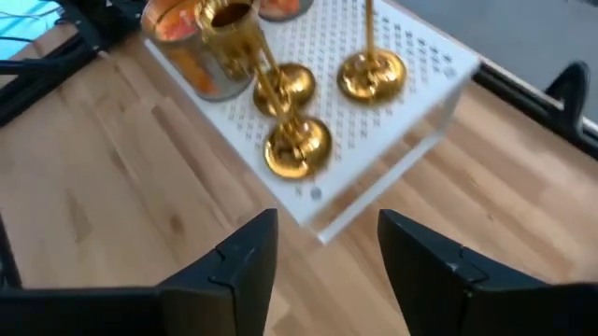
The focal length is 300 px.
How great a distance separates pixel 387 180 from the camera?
41.3 cm

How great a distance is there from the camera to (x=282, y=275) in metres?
0.398

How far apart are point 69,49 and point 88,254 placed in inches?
17.90

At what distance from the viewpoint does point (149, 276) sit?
43.6 centimetres

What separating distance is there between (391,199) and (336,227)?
0.082m

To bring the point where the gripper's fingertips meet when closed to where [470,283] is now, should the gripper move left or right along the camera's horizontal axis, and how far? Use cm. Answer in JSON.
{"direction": "right", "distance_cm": 2.2}

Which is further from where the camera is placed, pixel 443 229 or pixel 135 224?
pixel 135 224

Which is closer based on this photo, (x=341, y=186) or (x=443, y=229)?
(x=341, y=186)

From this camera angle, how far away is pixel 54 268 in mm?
472

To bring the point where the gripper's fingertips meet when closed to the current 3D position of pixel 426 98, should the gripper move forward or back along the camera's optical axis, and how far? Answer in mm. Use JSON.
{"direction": "forward", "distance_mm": 168}

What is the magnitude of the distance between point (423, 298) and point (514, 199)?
37.7 cm

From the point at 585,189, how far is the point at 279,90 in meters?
0.382

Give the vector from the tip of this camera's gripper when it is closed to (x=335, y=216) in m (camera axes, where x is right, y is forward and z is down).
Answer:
(0.031, 0.304, 0.046)

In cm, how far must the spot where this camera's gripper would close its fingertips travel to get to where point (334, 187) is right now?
15.6

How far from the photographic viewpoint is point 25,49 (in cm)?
69.2

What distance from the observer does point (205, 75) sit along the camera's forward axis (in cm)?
28.8

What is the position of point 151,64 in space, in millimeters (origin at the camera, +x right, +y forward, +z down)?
(-302, 592, -205)

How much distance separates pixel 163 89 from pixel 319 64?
37.3cm

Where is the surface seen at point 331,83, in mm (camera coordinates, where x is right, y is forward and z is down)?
(26, 305, -86)

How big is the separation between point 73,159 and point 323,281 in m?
0.501

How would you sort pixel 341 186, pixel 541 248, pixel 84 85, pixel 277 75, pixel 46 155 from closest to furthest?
pixel 341 186, pixel 277 75, pixel 541 248, pixel 46 155, pixel 84 85

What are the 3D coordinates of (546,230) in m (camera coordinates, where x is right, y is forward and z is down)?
(0.285, 0.354, 0.073)

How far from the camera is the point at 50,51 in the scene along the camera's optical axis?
2.091ft

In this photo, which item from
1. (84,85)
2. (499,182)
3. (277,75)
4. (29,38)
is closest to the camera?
(277,75)

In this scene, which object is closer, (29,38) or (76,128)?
(76,128)

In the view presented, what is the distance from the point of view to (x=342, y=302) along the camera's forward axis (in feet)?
1.221

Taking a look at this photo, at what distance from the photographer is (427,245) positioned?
7.5cm
